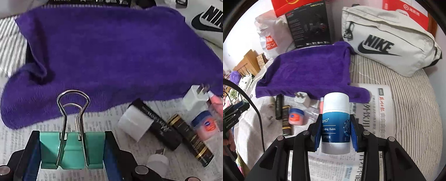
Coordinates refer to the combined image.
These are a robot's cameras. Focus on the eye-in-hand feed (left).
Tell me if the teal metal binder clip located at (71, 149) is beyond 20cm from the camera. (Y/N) N
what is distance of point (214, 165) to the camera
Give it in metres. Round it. approximately 0.20m
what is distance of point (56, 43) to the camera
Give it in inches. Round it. approximately 11in
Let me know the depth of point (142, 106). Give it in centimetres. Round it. approximately 22cm
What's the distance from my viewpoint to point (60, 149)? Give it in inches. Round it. approximately 4in
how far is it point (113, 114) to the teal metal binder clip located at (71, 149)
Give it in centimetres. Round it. approximately 12cm
